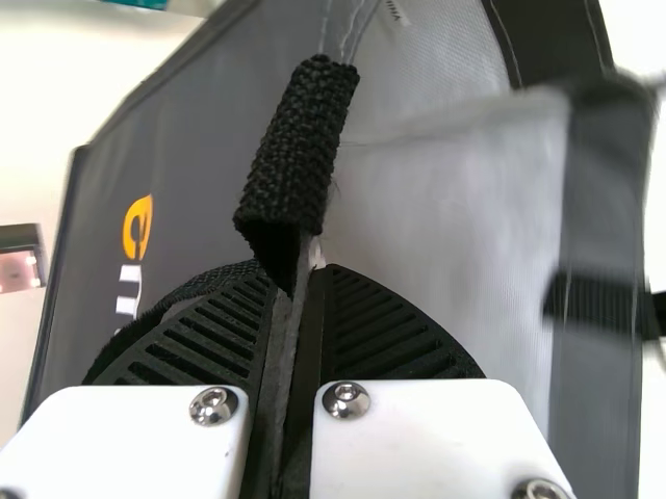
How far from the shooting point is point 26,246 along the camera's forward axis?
417 mm

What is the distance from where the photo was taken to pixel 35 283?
0.411 metres

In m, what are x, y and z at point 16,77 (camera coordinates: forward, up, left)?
(0.462, 0.196, 0.362)

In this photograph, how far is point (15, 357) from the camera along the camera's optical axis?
38.3 centimetres

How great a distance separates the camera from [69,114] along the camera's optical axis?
481 mm

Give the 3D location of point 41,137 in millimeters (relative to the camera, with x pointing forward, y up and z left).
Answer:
(457, 126, 331)

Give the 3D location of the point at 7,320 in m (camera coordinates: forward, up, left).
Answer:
(0.389, -0.069, 0.314)

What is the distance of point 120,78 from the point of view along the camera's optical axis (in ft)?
1.736

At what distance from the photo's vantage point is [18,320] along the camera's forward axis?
1.291 ft

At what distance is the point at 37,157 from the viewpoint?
0.448 m

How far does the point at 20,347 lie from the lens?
387 millimetres

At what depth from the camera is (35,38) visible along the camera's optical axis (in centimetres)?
48.8
